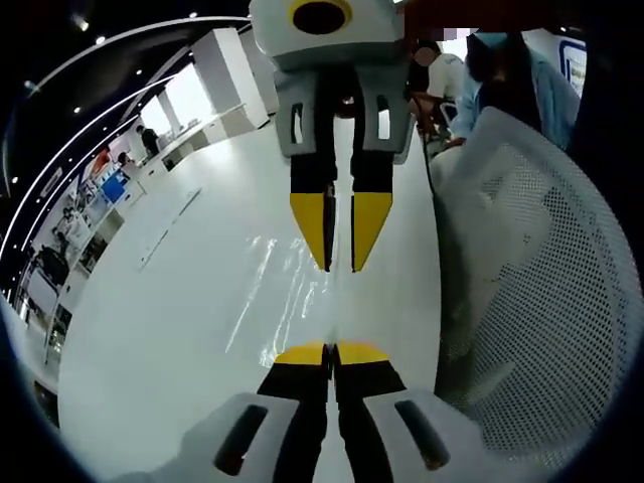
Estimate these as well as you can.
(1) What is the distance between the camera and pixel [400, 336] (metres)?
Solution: 0.175 m
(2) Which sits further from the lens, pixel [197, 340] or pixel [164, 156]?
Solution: pixel [164, 156]
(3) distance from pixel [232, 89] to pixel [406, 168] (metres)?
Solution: 4.486 m
